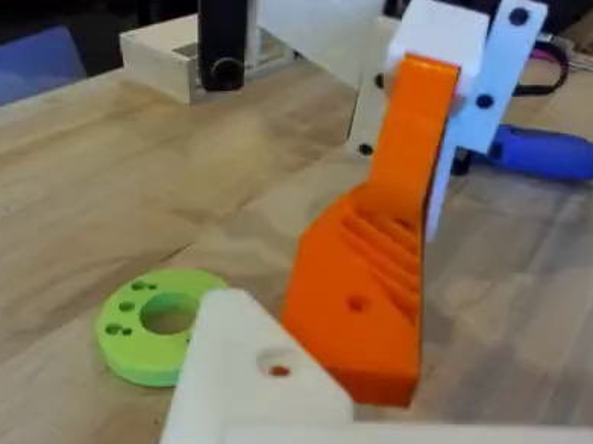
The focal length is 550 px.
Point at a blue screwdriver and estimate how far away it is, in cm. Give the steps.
Position in the image: (551, 155)
Edges: (553, 179), (561, 133)
Span in pixels = √((561 − 553)² + (179 − 133)²) = 47 px
Actual span ≈ 4.5 cm
Depth = focal length × actual span ÷ span in pixels = 550 × 4.5 ÷ 47 = 52.7 cm
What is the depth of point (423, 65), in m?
0.17
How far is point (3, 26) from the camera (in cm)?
144.5
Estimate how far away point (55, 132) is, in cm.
55.1
